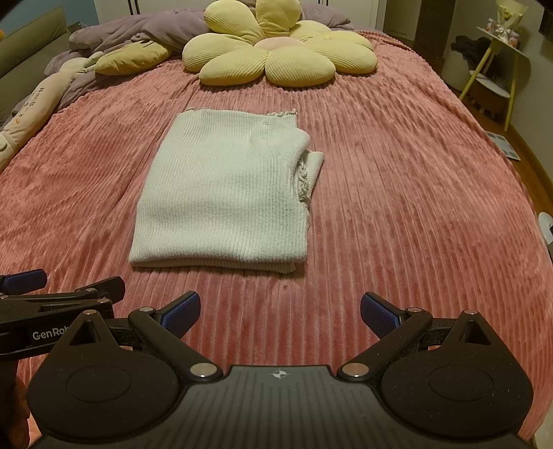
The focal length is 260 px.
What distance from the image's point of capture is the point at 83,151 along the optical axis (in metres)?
0.428

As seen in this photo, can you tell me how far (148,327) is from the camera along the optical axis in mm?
72

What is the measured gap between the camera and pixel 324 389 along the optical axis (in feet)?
0.158

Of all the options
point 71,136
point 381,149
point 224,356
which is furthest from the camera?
point 71,136

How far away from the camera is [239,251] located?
0.250 meters

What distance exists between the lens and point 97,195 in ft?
1.138

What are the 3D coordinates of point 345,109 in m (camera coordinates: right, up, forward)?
(0.121, 0.228, 0.422)

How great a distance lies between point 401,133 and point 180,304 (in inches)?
16.37

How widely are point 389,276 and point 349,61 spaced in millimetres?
505

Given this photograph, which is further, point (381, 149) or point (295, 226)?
point (381, 149)

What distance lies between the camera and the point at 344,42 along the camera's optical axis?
1.701 feet

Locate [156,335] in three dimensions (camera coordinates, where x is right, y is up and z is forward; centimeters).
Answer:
(-3.7, -3.1, 6.7)

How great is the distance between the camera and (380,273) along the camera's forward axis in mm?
252

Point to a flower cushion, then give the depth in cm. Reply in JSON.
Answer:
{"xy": [277, 55], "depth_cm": 48.0}

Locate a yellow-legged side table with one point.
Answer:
[512,86]

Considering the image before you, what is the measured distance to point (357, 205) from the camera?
0.305 meters

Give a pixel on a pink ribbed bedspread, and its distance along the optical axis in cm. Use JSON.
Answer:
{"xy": [397, 179], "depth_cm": 32.2}

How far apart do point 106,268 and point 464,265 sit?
1.422 ft

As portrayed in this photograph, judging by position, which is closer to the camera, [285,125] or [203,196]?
[203,196]

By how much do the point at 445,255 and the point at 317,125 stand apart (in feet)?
0.929
